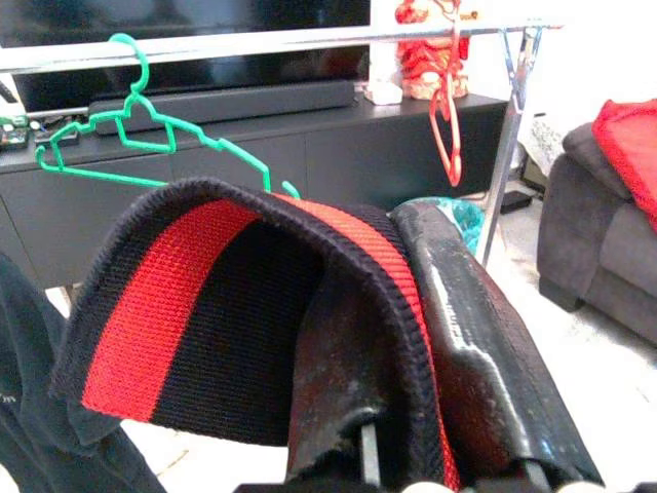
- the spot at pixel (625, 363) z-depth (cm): 109.3
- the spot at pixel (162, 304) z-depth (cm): 7.7
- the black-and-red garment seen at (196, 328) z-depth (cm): 8.2
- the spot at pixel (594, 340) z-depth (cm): 116.6
